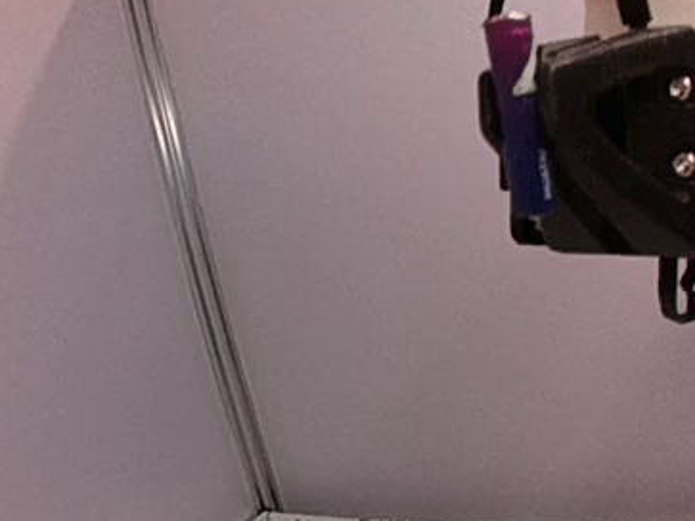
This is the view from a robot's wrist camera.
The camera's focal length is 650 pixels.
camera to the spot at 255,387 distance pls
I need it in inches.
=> Estimated at 36.1 in.
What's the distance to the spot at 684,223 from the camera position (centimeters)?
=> Close to 15.7 cm.
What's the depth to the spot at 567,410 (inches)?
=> It's roughly 27.8 in from the lens.
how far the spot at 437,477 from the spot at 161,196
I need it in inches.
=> My estimate is 20.9 in.
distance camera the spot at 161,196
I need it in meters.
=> Depth: 0.878 m.
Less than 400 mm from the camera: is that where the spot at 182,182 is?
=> no
